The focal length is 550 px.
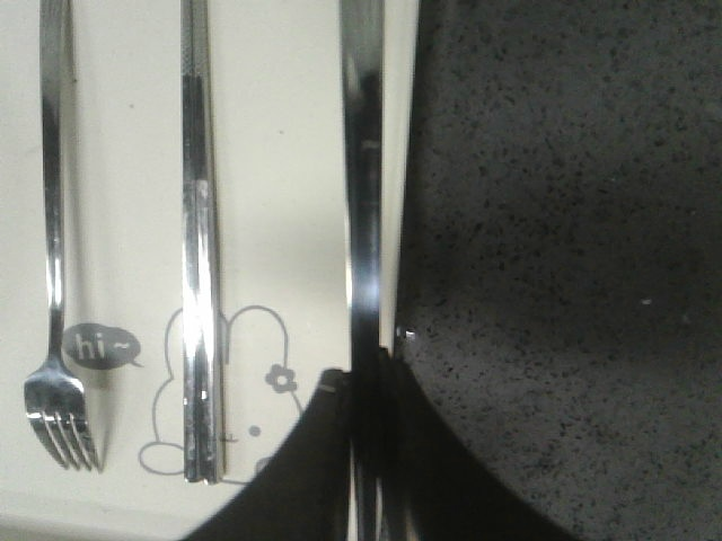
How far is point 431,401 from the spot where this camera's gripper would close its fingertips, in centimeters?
9.3

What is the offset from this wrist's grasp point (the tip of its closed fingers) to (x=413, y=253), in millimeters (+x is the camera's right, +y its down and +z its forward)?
(17, -34, 81)

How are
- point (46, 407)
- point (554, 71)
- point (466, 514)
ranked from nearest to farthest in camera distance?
point (466, 514)
point (554, 71)
point (46, 407)

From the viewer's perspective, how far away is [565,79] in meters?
0.18

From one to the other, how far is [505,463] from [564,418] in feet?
0.09

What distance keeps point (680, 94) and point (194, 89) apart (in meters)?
0.16

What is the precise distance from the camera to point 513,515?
0.214 feet

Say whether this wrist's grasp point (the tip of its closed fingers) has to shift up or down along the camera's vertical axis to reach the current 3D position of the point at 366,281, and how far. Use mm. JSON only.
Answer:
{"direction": "up", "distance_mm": 27}

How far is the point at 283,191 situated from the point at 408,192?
0.146ft

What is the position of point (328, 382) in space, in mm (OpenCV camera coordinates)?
(-5, 24, 105)

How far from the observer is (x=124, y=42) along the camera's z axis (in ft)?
0.65

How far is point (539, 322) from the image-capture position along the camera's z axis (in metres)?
0.20

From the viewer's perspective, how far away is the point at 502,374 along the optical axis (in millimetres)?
199

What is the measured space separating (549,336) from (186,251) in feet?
0.44

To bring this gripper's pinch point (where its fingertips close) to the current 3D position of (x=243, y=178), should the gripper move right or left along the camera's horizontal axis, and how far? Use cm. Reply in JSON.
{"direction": "left", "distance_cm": 4.4}

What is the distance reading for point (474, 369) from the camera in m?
0.20

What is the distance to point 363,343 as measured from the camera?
0.382 ft

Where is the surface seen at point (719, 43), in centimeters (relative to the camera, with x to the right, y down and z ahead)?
(11.4, -6.8, 17.7)

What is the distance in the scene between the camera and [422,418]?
0.09m

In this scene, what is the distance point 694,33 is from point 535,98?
0.170ft

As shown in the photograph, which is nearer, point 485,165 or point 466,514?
point 466,514

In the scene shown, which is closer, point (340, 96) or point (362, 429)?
point (362, 429)

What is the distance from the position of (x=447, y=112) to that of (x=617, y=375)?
109 millimetres

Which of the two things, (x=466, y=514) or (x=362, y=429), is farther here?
(x=362, y=429)

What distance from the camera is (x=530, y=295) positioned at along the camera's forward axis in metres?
0.19

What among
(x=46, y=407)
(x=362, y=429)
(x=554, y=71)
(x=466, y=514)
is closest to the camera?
(x=466, y=514)

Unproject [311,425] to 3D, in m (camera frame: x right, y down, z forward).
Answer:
(-0.007, 0.027, 0.089)
